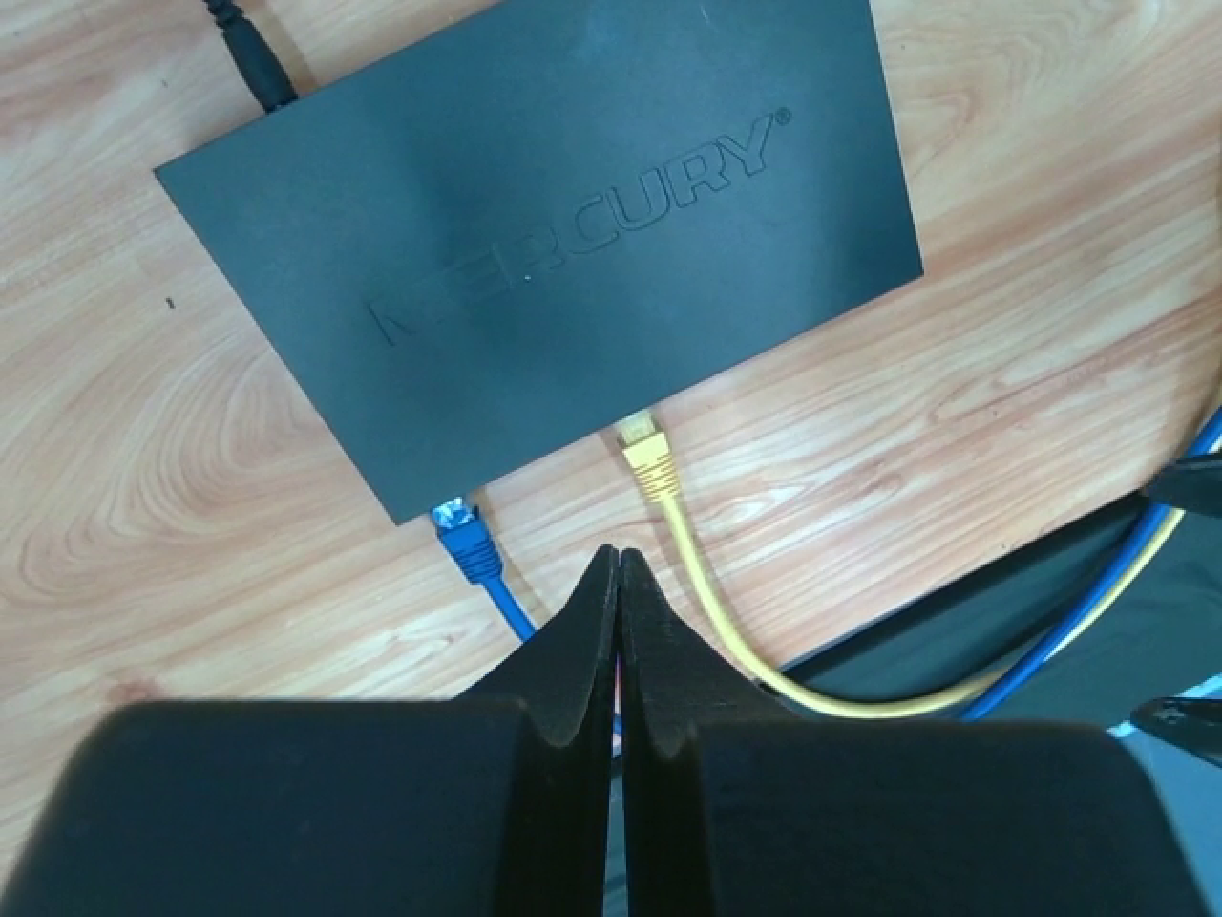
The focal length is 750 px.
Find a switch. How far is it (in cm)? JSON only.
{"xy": [556, 230], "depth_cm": 17.5}
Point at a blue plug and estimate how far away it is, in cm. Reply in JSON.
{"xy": [463, 537], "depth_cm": 21.6}
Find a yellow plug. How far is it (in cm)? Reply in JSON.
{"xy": [650, 461], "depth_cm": 21.8}
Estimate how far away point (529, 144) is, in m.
0.166
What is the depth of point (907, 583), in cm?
28.5
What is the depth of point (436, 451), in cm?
19.3
